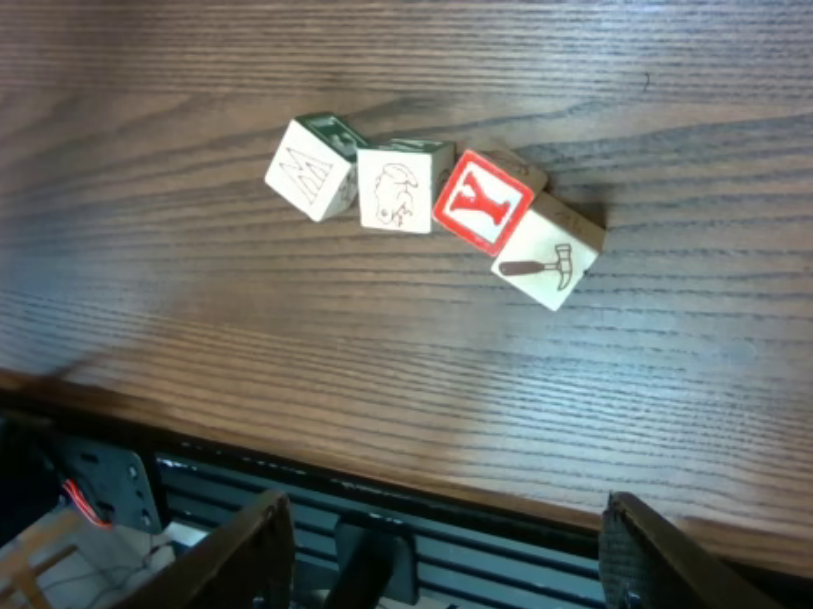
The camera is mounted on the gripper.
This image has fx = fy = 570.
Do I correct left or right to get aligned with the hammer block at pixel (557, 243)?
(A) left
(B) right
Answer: (B) right
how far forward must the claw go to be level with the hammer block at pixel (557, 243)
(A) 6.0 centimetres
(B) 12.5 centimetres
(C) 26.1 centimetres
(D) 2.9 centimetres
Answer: (B) 12.5 centimetres
